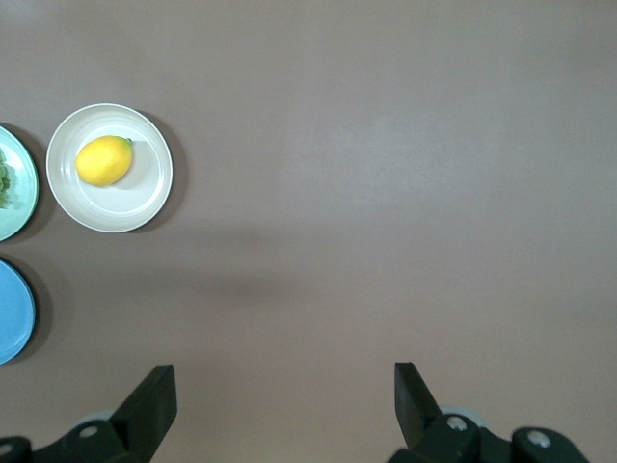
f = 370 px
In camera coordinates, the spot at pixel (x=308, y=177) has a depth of 0.590 metres.
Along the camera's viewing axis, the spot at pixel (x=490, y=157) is 0.578 metres out.
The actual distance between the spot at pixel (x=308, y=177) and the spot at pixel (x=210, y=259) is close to 0.207 metres.
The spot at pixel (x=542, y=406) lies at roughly 0.626 metres from the camera.
